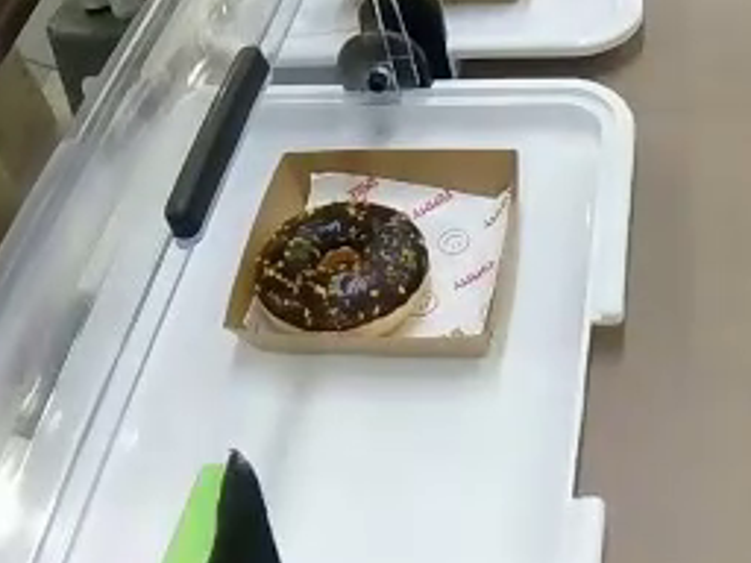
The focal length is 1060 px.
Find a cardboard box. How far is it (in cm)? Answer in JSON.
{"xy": [470, 171], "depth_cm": 60.4}
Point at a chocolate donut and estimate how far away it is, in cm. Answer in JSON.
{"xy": [347, 265], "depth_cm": 55.4}
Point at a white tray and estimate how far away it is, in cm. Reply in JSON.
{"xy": [438, 543], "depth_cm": 45.8}
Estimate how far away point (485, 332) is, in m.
0.518
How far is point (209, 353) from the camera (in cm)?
55.6
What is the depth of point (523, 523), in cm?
45.9
